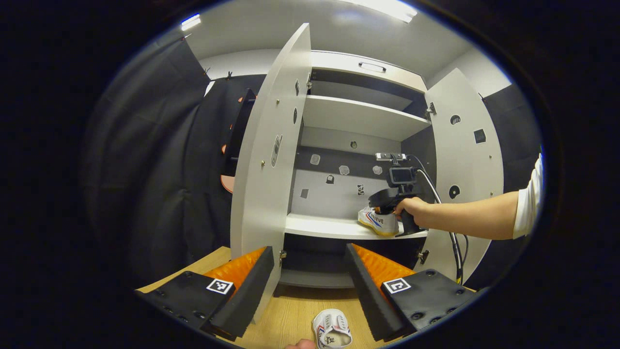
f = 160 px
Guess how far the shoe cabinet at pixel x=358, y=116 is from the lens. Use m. 0.522 m
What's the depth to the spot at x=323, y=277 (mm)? 387 mm
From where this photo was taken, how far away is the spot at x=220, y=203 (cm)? 78.7 cm
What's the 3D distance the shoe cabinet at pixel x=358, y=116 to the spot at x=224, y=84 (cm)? 100.9 cm
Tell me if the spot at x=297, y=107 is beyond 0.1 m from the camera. Yes
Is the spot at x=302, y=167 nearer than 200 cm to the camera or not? Yes
